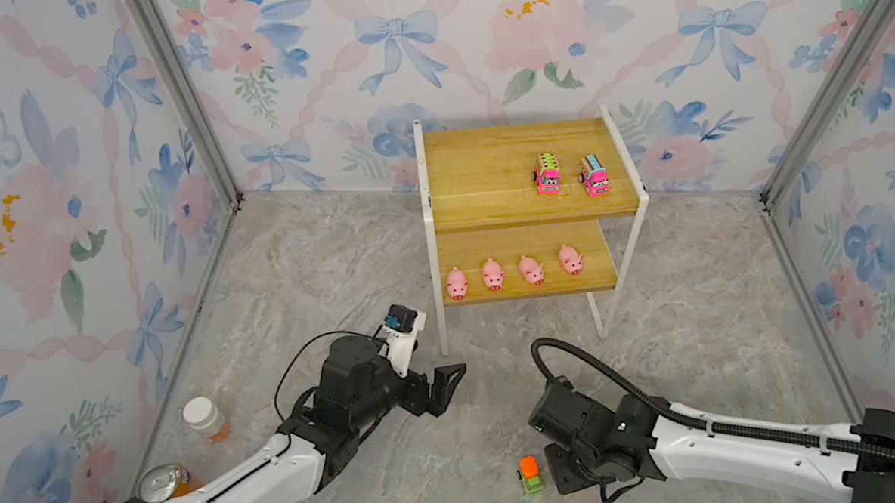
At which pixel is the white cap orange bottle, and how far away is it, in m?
(199, 413), 0.838 m
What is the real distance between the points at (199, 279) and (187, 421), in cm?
39.6
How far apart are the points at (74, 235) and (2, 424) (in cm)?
25.0
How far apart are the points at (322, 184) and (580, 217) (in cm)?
69.7
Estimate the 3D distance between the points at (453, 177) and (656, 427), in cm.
41.1
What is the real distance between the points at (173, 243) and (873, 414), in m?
1.071
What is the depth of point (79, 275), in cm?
77.4
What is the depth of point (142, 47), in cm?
94.0
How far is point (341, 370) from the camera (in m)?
0.649
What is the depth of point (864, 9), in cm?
93.0
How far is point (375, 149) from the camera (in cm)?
117.2
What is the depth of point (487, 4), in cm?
94.3
